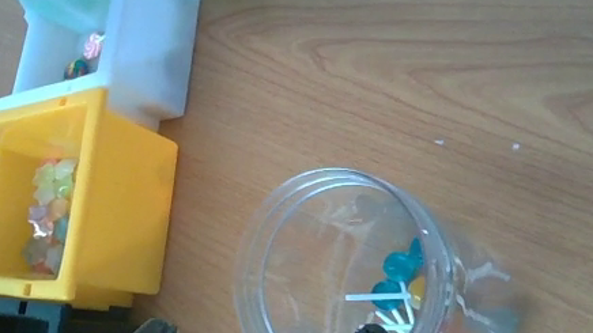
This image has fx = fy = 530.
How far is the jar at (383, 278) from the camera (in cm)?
27.9
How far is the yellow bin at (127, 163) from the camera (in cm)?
30.5
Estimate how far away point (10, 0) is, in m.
0.591
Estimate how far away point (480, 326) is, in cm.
23.0
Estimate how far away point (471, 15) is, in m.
0.275
